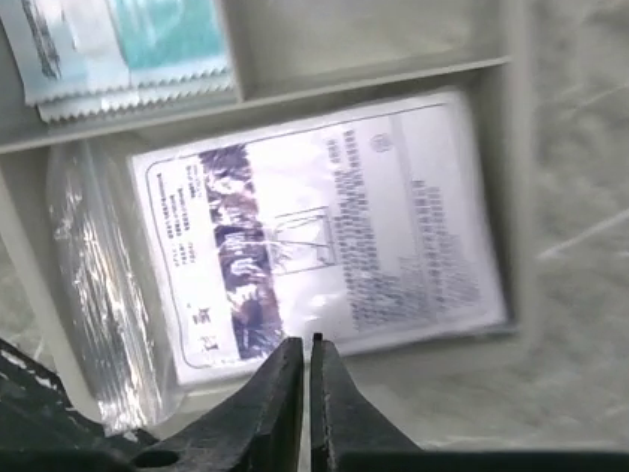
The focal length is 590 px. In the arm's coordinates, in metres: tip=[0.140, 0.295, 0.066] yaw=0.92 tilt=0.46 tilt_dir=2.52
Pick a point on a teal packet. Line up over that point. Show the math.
Teal packet: pixel (105, 5)
Where the gripper would land: (311, 316)
Error right in the image ≈ -0.055 m
Error up in the image ≈ 0.082 m
Image right, in the arm's axes = (cos(yaw), sin(yaw)) = (cos(0.92), sin(0.92)) = (0.606, 0.796)
Image up, in the arm's axes = (-sin(yaw), cos(yaw)) = (-0.796, 0.606)
Move = error right · image right + error up · image up = -0.055 · (0.606, 0.796) + 0.082 · (-0.796, 0.606) = (-0.099, 0.006) m
Target = tip + move = (0.140, 0.295) + (-0.099, 0.006) = (0.041, 0.301) m
Distance to move = √((-0.099)² + 0.006²) = 0.099 m
Lined up before the move (within 0.02 m)? 0.099 ≥ 0.02, so no
